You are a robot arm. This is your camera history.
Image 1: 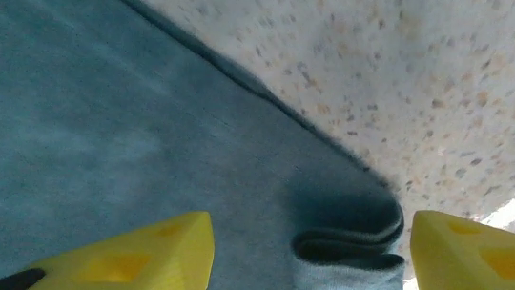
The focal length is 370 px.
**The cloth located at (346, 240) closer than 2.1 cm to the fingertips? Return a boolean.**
false

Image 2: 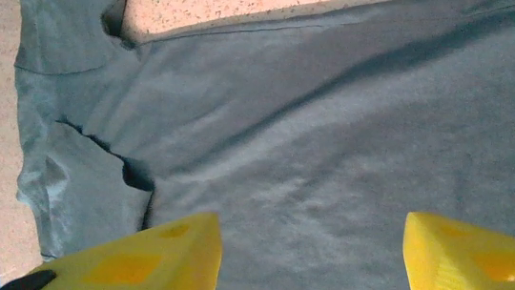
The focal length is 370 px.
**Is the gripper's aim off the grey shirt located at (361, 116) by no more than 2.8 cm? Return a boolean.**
false

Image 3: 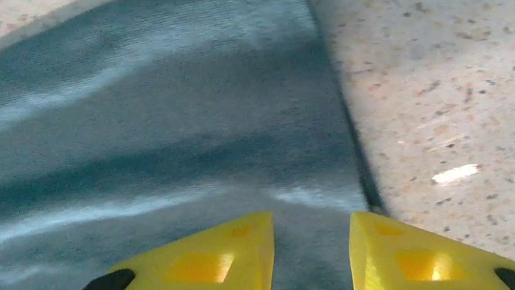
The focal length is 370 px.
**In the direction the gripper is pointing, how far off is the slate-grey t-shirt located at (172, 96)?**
5.3 cm from the fingertips.

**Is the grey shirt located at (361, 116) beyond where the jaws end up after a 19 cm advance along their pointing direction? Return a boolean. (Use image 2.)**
false

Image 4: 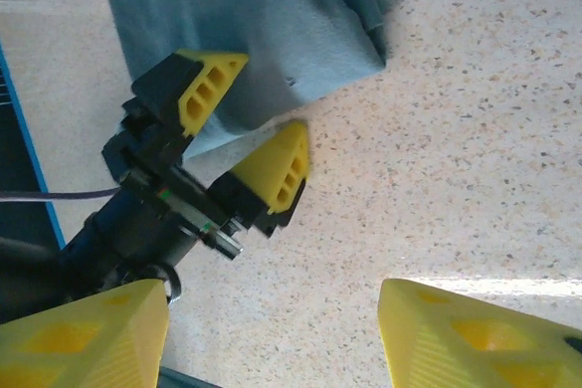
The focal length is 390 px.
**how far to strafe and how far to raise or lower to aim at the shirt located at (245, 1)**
1.4 cm left and 5.1 cm up, then it's aligned.

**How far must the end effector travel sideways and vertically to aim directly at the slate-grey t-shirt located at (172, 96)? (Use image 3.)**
Adjust 5.0 cm left and 1.0 cm up.

